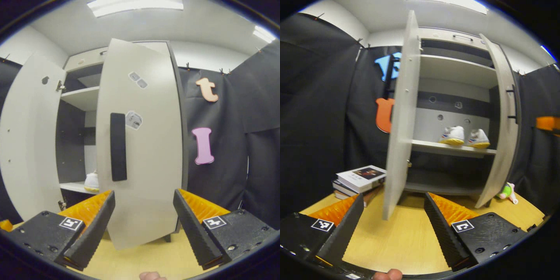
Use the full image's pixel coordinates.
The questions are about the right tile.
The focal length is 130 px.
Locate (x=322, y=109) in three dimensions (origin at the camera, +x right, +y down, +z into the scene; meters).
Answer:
(-0.612, -0.224, 0.599)

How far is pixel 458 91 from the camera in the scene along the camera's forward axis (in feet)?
2.26

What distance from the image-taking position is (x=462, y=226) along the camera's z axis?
0.07 meters

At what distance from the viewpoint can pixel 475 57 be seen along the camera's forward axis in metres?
0.53

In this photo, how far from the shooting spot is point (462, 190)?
1.513 ft

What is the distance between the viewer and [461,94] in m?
0.69

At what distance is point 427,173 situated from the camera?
0.62 metres

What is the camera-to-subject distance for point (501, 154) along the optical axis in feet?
1.14

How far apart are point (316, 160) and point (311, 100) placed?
443 millimetres

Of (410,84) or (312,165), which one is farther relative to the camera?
(312,165)

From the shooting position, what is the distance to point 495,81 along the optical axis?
538mm

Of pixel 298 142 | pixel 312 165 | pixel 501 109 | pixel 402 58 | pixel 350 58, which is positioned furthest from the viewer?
pixel 350 58

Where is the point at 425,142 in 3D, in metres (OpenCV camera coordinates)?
(0.020, 0.013, 0.452)

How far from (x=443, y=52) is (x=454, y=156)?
68.4 centimetres

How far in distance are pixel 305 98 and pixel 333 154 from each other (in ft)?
1.59

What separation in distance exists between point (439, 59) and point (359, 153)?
880mm

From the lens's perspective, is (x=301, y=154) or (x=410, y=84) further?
(x=301, y=154)

